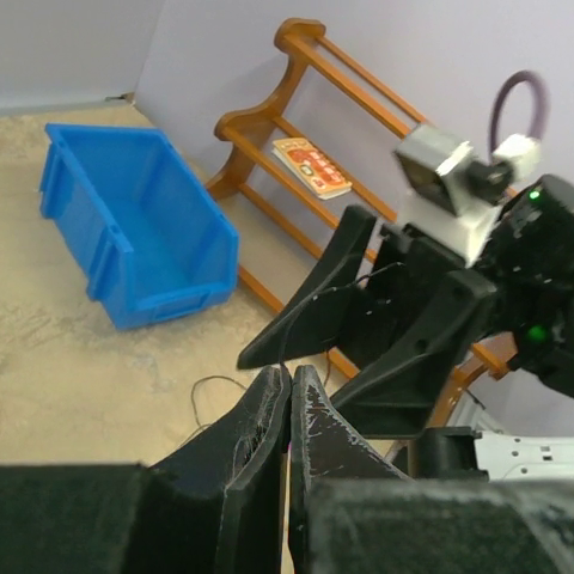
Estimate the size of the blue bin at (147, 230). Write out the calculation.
True size: about 25.4 cm
Edge pixels: (84, 126), (190, 312)
Size in pixels = sqrt((190 - 84)^2 + (312 - 126)^2) = 214 px
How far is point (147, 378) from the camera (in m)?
0.56
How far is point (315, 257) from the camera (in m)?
0.85
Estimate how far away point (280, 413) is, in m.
0.11
